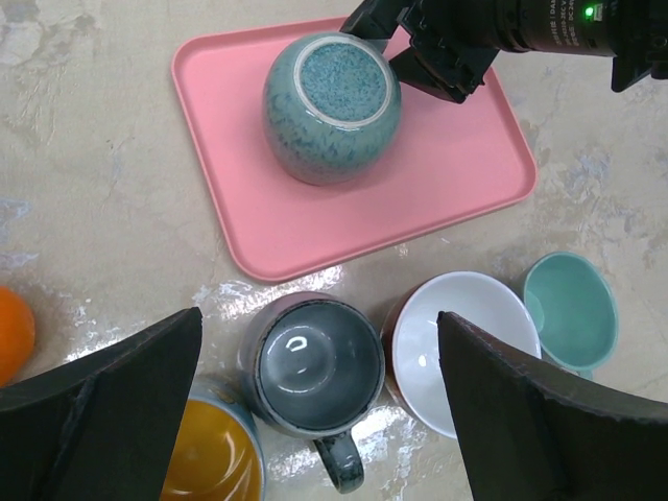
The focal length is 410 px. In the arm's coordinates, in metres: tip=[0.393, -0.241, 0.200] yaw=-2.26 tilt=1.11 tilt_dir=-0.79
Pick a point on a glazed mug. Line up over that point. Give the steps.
Glazed mug: pixel (311, 362)
Going straight down, the gripper lands at: (277, 342)
Offset right in the picture ≈ 0.026 m
Offset up in the picture ≈ -0.015 m
Picture right, in the arm's axes = (cos(yaw), sin(yaw)) = (cos(-2.26), sin(-2.26)) = (-0.636, -0.772)
Picture up, in the arm's axes = (-sin(yaw), cos(yaw)) = (0.772, -0.636)
Move = offset right · picture right + offset up · picture up = 0.026 · (-0.636, -0.772) + (-0.015) · (0.772, -0.636) = (-0.028, -0.011) m
Goal = tip + move = (0.393, -0.241) + (-0.028, -0.011) = (0.365, -0.252) m
Length of the move = √((-0.028)² + (-0.011)²) = 0.030 m
Lined up before the move (within 0.02 m)? 0.030 ≥ 0.02, so no
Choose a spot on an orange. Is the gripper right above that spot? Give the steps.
Orange: pixel (17, 320)
Going straight down, the gripper lands at: (277, 342)
Offset right in the picture ≈ -0.160 m
Offset up in the picture ≈ 0.008 m
Picture right, in the arm's axes = (cos(yaw), sin(yaw)) = (cos(-2.26), sin(-2.26)) = (-0.636, -0.772)
Picture up, in the arm's axes = (-sin(yaw), cos(yaw)) = (0.772, -0.636)
Move = offset right · picture right + offset up · picture up = -0.160 · (-0.636, -0.772) + 0.008 · (0.772, -0.636) = (0.108, 0.118) m
Goal = tip + move = (0.393, -0.241) + (0.108, 0.118) = (0.501, -0.123) m
Length of the move = √(0.108² + 0.118²) = 0.160 m
Lined up (within 0.02 m)? 0.160 ≥ 0.02, so no
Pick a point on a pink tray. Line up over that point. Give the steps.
Pink tray: pixel (457, 164)
Going straight down, the gripper lands at: (277, 342)
Offset right in the picture ≈ 0.165 m
Offset up in the picture ≈ 0.171 m
Picture right, in the arm's axes = (cos(yaw), sin(yaw)) = (cos(-2.26), sin(-2.26)) = (-0.636, -0.772)
Picture up, in the arm's axes = (-sin(yaw), cos(yaw)) = (0.772, -0.636)
Move = offset right · picture right + offset up · picture up = 0.165 · (-0.636, -0.772) + 0.171 · (0.772, -0.636) = (0.027, -0.236) m
Goal = tip + move = (0.393, -0.241) + (0.027, -0.236) = (0.420, -0.477) m
Length of the move = √(0.027² + (-0.236)²) = 0.238 m
Lined up before the move (within 0.02 m)? 0.238 ≥ 0.02, so no
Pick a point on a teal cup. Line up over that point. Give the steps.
Teal cup: pixel (567, 296)
Going straight down, the gripper lands at: (277, 342)
Offset right in the picture ≈ 0.251 m
Offset up in the picture ≈ 0.041 m
Picture right, in the arm's axes = (cos(yaw), sin(yaw)) = (cos(-2.26), sin(-2.26)) = (-0.636, -0.772)
Picture up, in the arm's axes = (-sin(yaw), cos(yaw)) = (0.772, -0.636)
Move = offset right · picture right + offset up · picture up = 0.251 · (-0.636, -0.772) + 0.041 · (0.772, -0.636) = (-0.128, -0.220) m
Goal = tip + move = (0.393, -0.241) + (-0.128, -0.220) = (0.265, -0.461) m
Length of the move = √((-0.128)² + (-0.220)²) = 0.255 m
Lined up before the move (within 0.02 m)? 0.255 ≥ 0.02, so no
